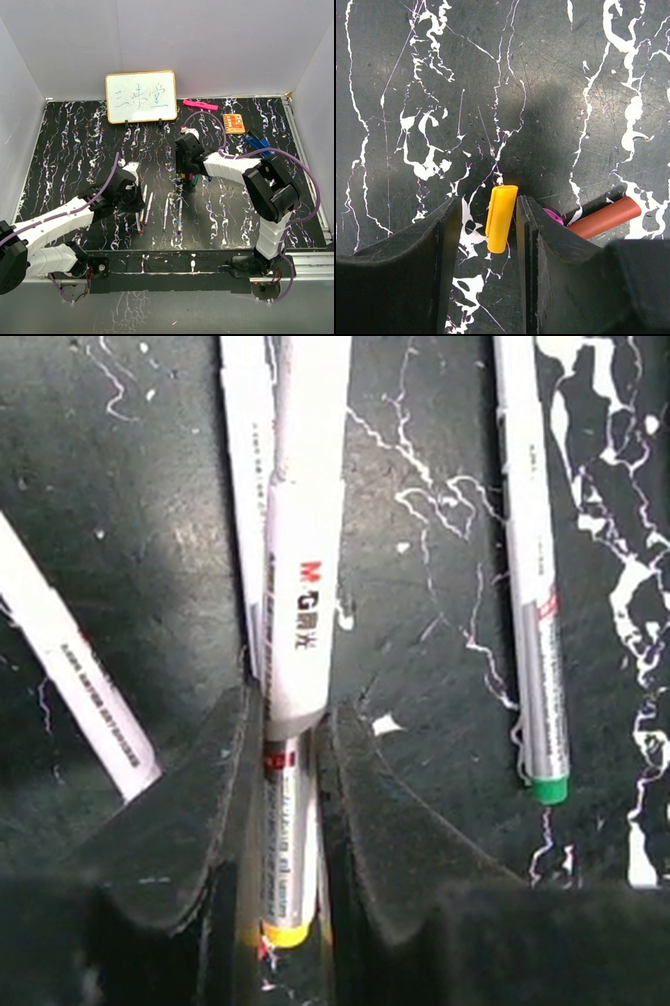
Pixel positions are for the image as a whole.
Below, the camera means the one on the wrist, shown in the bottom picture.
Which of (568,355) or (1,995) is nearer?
(1,995)

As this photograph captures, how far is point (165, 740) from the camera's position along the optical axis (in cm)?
20.1

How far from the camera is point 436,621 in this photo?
218mm

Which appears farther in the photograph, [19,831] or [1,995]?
[19,831]

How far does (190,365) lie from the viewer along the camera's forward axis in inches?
7.02

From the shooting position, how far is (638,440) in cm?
22.3

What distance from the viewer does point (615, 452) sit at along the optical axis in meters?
0.22

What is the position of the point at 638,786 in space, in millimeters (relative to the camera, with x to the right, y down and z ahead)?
(83, 31, 258)

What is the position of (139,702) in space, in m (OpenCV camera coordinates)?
(-0.042, 0.006, 0.196)

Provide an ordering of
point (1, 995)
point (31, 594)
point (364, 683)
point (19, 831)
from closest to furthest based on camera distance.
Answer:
point (1, 995), point (31, 594), point (19, 831), point (364, 683)

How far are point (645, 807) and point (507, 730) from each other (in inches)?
2.18

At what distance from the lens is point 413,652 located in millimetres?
218

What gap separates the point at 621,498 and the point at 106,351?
0.423 feet

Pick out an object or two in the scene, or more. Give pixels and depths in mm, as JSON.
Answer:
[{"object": "green-ended pen", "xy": [528, 555], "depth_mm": 212}, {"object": "white pen", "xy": [310, 473], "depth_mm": 112}, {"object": "dark-red-tipped pen", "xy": [242, 414], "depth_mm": 178}, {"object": "red-tipped pen", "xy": [38, 613], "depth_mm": 177}]

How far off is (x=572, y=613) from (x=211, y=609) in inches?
3.66

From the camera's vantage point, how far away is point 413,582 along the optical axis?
0.21 meters

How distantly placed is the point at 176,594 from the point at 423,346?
0.07 meters

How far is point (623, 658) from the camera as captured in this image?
0.24 m
